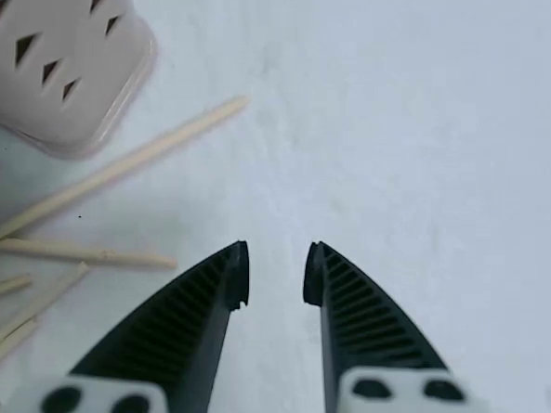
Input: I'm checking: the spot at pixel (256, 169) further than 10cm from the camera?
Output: Yes.
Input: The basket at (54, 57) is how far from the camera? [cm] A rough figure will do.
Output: 13cm.
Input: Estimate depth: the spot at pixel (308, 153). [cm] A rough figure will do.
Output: 20cm.
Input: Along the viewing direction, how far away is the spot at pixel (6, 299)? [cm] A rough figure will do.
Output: 18cm.
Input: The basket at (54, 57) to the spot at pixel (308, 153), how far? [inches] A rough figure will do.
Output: 4in.
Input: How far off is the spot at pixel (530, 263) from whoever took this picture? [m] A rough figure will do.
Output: 0.21m.
